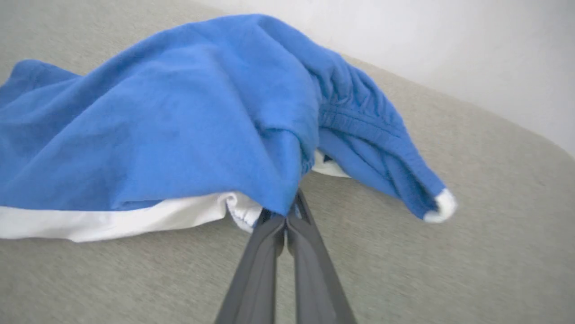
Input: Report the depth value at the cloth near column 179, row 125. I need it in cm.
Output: That's 11.9 cm.
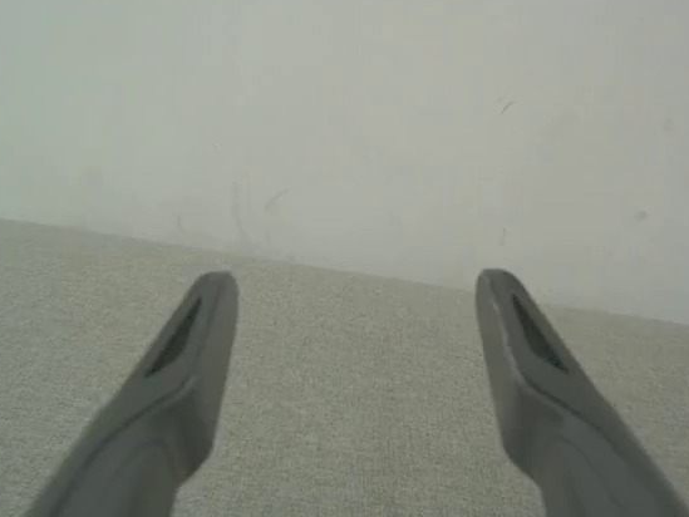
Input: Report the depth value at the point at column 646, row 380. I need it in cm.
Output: That's 38.2 cm.
